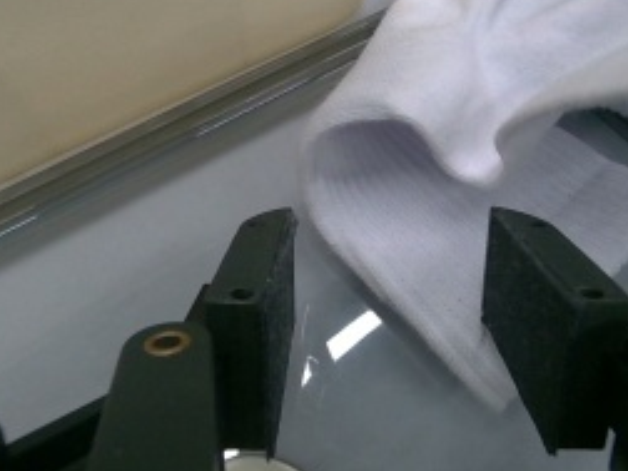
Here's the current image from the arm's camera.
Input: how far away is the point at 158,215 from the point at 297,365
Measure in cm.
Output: 5
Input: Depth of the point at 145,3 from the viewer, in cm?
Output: 12
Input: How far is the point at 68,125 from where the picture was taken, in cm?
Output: 13
